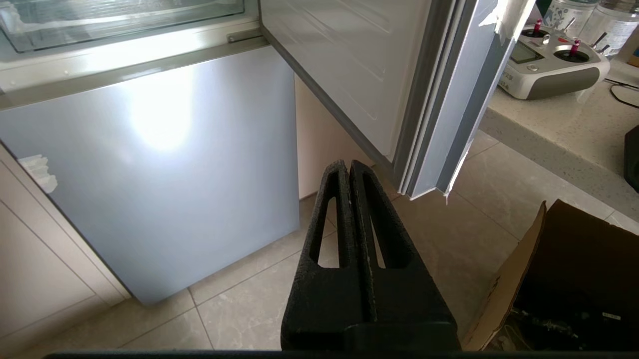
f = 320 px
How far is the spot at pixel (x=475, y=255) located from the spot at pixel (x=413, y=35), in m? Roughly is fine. Somewhere around 1.14 m.
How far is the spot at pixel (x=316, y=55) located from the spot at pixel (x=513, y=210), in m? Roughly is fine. Somewhere around 1.24 m.
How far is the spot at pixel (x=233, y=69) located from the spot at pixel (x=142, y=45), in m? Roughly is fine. Somewhere around 0.19 m.
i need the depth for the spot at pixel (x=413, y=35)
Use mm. Depth: 324 mm.
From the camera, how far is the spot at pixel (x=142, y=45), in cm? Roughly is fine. That's 67 cm.
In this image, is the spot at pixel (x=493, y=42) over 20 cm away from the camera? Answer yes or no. Yes.
